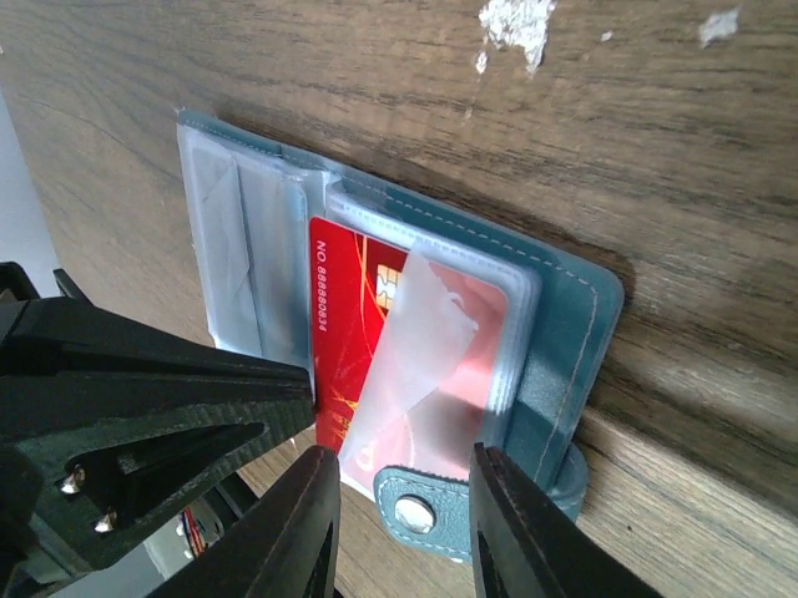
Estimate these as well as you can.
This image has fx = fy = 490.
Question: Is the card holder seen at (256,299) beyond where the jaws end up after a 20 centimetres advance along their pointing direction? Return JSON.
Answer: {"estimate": false}

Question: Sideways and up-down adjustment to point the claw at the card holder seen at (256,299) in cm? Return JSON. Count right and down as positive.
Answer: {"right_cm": -5.0, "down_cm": -0.2}

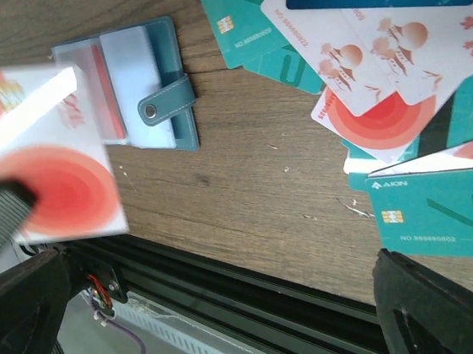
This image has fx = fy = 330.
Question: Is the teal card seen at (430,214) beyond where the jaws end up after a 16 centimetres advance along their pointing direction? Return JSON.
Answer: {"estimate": false}

